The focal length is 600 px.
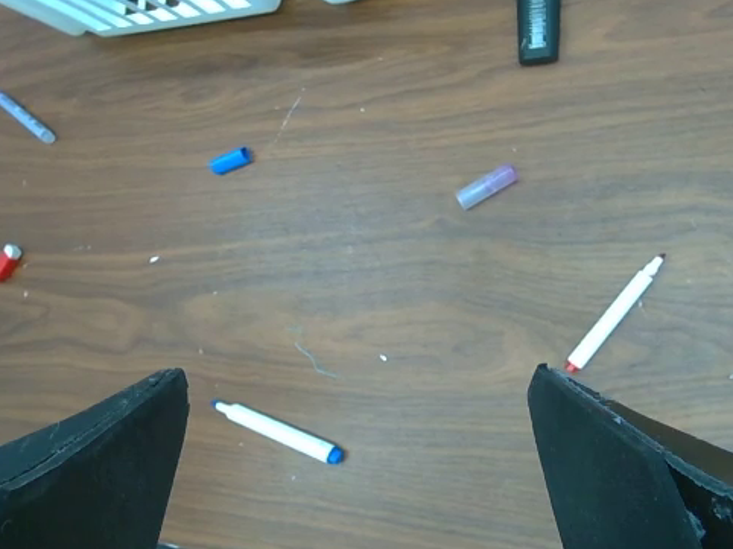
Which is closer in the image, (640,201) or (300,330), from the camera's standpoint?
(640,201)

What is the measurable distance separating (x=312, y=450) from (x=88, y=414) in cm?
32.0

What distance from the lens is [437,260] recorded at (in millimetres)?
399

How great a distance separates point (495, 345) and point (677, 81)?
7.46 inches

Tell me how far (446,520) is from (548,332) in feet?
0.455

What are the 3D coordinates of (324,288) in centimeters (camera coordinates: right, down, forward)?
(-3.0, 1.0, 42.8)

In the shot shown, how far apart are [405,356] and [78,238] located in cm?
31.6

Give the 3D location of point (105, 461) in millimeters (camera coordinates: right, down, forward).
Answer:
(-45, 32, 100)

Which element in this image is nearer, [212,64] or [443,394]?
[443,394]

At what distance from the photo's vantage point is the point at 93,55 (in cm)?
53.6

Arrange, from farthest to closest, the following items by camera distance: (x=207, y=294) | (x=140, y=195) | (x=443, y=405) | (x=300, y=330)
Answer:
(x=140, y=195) > (x=207, y=294) > (x=300, y=330) > (x=443, y=405)

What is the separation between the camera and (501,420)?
1.225 ft

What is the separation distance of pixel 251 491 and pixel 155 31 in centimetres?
38.5

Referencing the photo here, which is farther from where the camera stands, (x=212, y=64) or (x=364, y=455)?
(x=212, y=64)

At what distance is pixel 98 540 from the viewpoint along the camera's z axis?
0.097 metres

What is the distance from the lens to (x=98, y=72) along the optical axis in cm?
53.1

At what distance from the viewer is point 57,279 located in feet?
1.730

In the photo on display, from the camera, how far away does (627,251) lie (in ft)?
1.171

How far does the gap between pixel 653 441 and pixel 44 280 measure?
55.3cm

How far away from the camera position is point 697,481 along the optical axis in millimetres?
78

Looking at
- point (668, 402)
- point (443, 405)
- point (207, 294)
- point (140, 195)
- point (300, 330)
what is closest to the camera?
point (668, 402)

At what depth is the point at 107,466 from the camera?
101mm

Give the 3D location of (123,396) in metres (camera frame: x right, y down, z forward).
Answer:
(-0.049, 0.024, 0.118)
